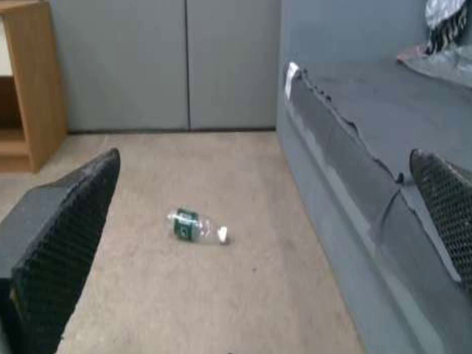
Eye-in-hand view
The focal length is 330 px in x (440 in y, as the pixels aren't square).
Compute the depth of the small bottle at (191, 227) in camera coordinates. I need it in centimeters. 97
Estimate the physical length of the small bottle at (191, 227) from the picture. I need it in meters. 0.18
